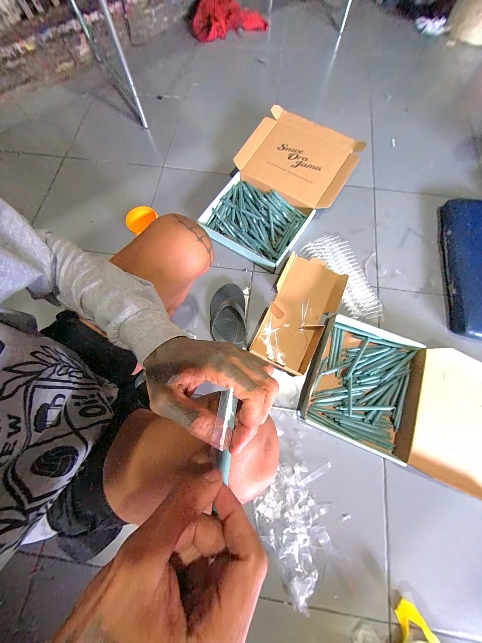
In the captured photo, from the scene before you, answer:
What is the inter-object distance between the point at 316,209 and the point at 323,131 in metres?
0.26

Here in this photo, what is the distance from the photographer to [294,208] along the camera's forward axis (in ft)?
2.22

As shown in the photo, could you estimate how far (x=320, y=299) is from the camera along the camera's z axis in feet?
2.03

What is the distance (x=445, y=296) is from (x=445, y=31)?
1163 millimetres

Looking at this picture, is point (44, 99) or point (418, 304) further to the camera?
point (44, 99)

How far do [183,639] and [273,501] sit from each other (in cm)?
49.8

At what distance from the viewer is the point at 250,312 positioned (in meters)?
0.64

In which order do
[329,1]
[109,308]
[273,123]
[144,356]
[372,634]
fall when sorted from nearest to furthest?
[144,356], [109,308], [372,634], [273,123], [329,1]

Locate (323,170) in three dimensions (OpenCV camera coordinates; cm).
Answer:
(27.1, -49.9, 66.8)

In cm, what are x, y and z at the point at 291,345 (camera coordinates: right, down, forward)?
(14.9, 7.0, 59.6)

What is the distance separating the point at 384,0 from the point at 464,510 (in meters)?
1.76

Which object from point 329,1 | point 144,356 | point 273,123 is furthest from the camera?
point 329,1

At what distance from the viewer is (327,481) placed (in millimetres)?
506

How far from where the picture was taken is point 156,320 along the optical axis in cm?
23.6

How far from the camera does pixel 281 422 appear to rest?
1.782ft

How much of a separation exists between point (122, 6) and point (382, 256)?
1.39m

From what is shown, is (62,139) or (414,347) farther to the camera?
(62,139)

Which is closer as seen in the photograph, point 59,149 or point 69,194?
point 59,149

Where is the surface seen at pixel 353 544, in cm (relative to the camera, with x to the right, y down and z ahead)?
(25.7, 50.9, 46.3)

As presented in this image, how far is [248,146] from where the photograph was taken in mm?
693

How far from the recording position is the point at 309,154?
0.68 metres

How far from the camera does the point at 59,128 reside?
904 millimetres

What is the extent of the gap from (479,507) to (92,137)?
1847 mm
